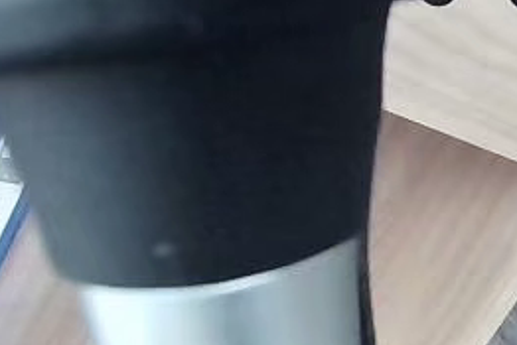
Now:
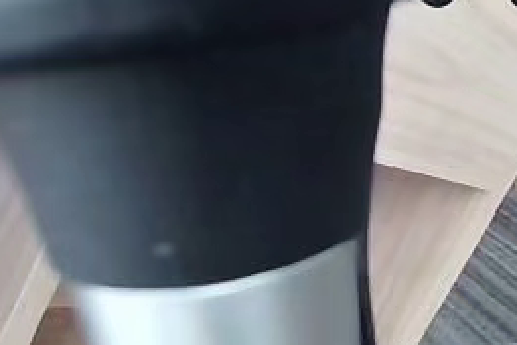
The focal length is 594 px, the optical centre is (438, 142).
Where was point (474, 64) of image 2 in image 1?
out of view
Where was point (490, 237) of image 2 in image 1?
out of view
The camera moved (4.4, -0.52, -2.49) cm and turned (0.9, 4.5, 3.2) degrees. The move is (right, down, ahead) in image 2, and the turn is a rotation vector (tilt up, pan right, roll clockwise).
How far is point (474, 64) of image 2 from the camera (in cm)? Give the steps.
Same point in image 1: out of view, so can't triangulate
Depth ≈ 50.1 cm
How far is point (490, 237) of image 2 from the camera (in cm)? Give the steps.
Same point in image 1: out of view, so can't triangulate
Depth ≈ 70.2 cm
